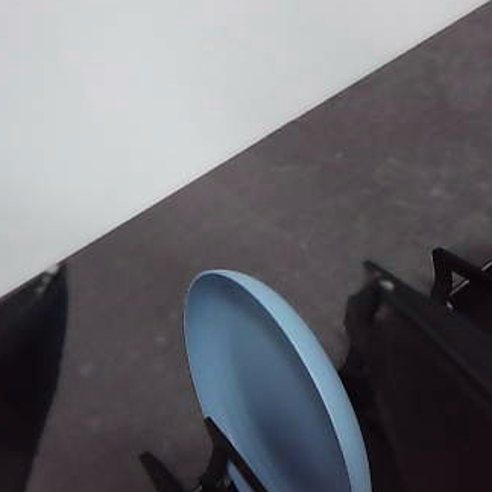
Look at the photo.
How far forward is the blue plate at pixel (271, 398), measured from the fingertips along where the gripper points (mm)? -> 283 mm.
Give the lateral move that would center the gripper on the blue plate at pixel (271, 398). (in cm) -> Right 4.1 cm.
